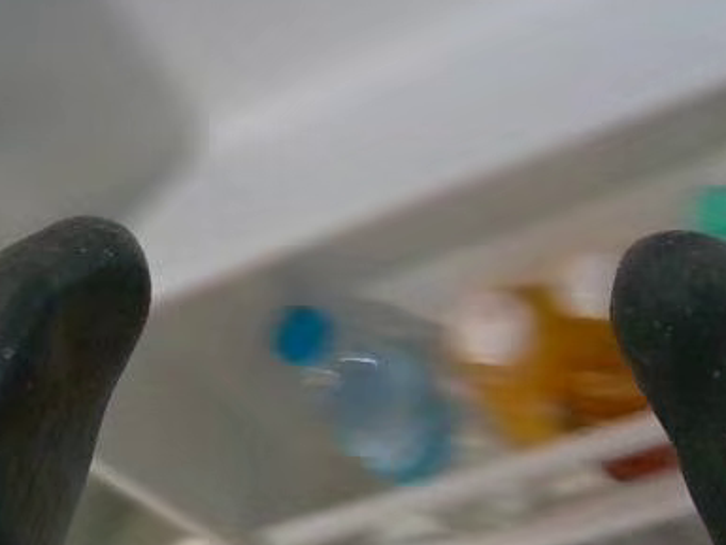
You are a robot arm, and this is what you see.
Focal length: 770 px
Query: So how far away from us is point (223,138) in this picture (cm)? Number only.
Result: 32.6
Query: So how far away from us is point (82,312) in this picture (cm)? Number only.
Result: 8.0
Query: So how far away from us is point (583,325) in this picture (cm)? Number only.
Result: 41.8
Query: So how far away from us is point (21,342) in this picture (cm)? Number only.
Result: 6.7
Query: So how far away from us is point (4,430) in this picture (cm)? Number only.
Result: 6.4
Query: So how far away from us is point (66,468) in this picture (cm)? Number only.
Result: 8.0
